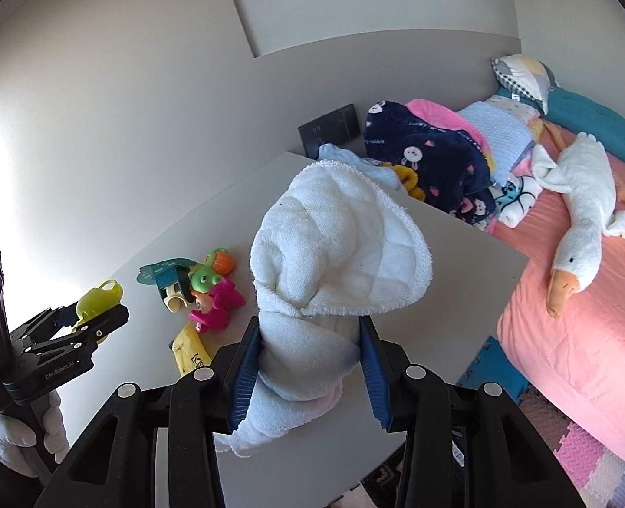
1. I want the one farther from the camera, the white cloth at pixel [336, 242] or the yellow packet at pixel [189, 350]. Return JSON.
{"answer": "yellow packet"}
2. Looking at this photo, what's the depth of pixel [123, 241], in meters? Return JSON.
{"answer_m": 0.408}
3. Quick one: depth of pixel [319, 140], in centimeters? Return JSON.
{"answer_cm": 57.4}
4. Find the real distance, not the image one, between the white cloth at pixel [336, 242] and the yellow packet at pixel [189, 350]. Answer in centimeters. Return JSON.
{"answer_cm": 22.2}
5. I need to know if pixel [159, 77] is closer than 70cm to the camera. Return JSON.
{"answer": true}
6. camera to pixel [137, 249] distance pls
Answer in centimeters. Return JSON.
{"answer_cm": 43.2}
